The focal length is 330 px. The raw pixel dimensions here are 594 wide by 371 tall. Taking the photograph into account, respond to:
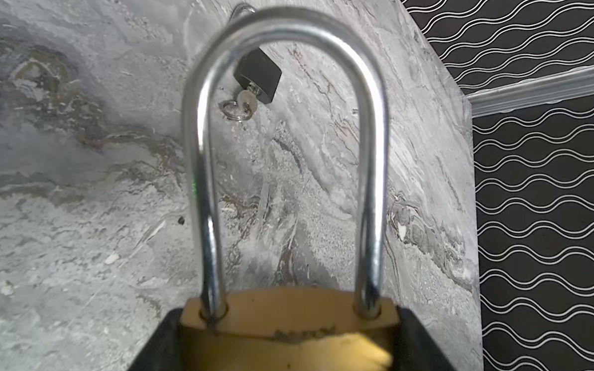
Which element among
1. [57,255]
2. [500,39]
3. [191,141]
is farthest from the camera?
[500,39]

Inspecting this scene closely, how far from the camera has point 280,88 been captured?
0.27 meters

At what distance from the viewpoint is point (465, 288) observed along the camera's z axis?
54.8 centimetres

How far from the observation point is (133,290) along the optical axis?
17.7 centimetres

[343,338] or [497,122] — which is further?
[497,122]

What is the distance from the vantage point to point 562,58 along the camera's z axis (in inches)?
22.96

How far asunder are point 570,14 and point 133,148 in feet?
2.14

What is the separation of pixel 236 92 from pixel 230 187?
63 mm

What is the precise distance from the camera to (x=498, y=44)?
57.4 cm

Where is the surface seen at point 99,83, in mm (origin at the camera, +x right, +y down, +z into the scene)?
(-101, -50, 166)

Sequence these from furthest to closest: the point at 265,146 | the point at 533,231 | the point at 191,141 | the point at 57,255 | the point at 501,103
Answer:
the point at 501,103 > the point at 533,231 > the point at 265,146 > the point at 57,255 > the point at 191,141

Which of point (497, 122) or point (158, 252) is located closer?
point (158, 252)

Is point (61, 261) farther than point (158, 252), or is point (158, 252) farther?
point (158, 252)

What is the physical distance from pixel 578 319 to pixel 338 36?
2.221 feet

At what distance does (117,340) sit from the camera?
0.17m

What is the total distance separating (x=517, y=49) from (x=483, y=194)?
10.52 inches

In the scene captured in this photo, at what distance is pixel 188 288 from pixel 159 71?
0.12 metres

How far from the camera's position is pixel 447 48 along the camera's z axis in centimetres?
60.0

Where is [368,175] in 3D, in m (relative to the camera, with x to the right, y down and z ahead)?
(0.016, -0.003, 0.078)

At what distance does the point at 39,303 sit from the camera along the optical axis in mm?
148

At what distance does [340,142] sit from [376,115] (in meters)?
0.25

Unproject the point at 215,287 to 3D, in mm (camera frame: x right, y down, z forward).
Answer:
(-20, 23, 87)

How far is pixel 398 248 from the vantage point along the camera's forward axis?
1.299ft
